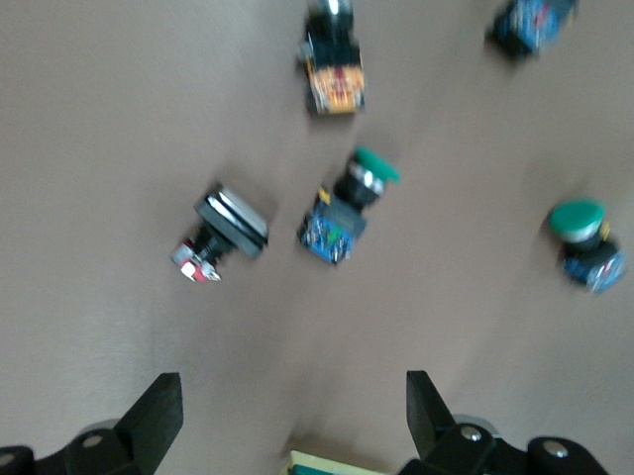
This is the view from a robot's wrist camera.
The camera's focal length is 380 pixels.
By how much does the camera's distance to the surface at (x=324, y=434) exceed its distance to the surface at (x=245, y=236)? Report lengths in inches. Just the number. 3.7
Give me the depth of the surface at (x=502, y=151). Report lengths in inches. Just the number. 11.9
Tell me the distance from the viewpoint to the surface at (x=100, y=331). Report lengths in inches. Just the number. 10.8
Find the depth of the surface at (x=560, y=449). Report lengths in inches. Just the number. 3.6
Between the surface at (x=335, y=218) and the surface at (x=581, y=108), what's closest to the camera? surface at (x=335, y=218)
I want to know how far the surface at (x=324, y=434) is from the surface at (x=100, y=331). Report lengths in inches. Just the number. 8.0
